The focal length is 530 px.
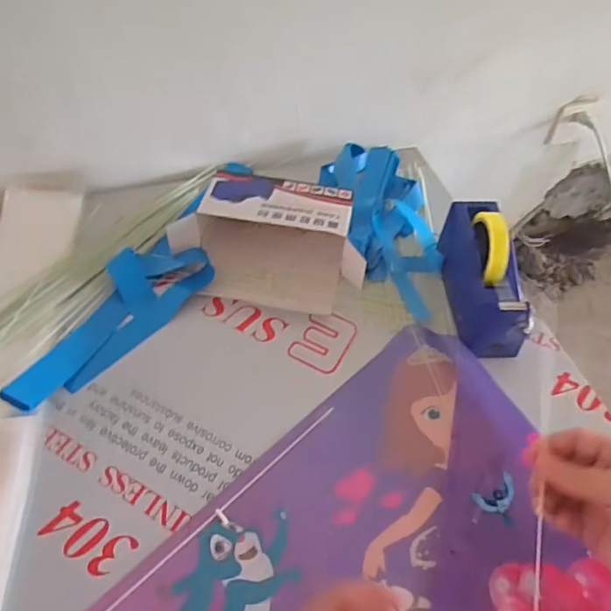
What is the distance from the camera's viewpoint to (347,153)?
0.890 meters

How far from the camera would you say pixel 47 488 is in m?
0.550

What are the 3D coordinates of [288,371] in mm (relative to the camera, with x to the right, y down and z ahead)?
(-21, 82, 655)

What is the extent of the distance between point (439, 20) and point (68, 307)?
721mm

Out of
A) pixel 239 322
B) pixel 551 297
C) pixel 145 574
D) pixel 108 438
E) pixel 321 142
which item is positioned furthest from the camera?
pixel 551 297

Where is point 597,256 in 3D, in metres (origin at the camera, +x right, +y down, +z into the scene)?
(0.774, -0.129, 1.400)

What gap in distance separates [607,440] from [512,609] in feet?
0.707

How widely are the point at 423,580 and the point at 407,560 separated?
2.2 cm

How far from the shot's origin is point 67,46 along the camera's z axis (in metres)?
0.803

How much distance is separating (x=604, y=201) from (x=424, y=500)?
106.9 cm

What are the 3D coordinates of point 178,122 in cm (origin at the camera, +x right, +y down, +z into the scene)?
(-21.3, -30.7, 88.4)

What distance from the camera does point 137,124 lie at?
2.844ft

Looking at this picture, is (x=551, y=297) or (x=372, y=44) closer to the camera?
(x=372, y=44)

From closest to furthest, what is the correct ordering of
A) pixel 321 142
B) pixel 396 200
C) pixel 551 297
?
1. pixel 396 200
2. pixel 321 142
3. pixel 551 297

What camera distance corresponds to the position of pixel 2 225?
30.23 inches

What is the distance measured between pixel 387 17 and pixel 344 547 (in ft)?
2.576

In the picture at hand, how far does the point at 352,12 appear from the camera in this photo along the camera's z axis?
85.2cm

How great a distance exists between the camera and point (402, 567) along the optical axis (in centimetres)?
51.9

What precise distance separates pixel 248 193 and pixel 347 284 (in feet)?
0.630

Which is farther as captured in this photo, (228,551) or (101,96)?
(101,96)

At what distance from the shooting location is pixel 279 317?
71.1 centimetres

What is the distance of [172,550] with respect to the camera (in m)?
0.521

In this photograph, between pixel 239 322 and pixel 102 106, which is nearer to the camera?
pixel 239 322
